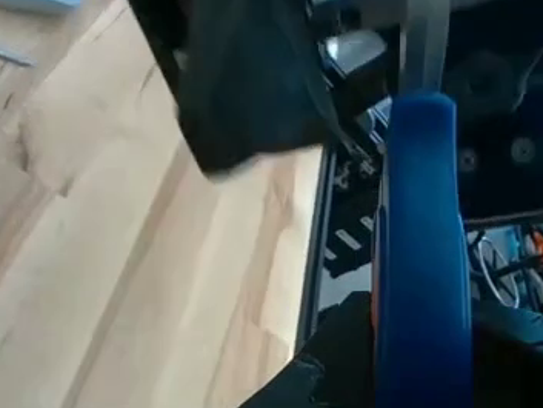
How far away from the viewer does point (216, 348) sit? 322mm
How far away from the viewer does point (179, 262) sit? 331mm
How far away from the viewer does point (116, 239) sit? 307mm
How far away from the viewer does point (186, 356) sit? 305mm
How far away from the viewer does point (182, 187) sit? 362mm
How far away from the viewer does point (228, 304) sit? 346mm
